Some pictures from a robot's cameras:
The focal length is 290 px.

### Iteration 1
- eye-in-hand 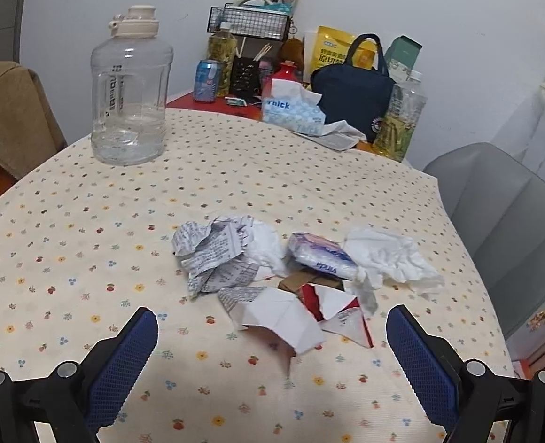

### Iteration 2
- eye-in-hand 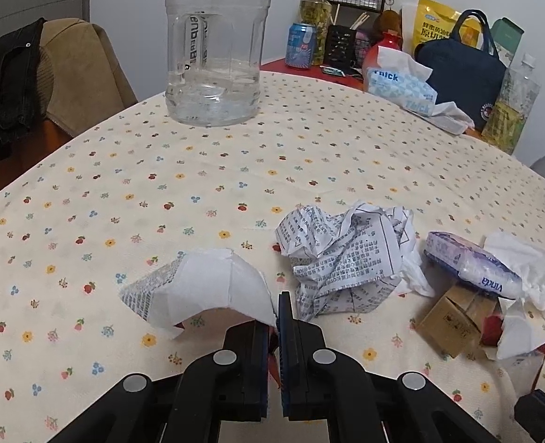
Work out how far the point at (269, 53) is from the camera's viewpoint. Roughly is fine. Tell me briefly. 935 millimetres.
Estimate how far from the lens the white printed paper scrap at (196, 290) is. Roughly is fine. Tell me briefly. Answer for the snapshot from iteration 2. About 87 millimetres.
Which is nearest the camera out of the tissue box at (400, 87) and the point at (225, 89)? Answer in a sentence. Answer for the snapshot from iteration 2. That would be the point at (225, 89).
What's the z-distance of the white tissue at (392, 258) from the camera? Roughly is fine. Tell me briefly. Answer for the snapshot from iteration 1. 283 millimetres.
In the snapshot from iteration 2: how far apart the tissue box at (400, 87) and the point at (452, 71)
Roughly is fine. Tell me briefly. Approximately 183 millimetres.
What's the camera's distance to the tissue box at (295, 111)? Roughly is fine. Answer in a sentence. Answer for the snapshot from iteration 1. The depth is 603 millimetres.
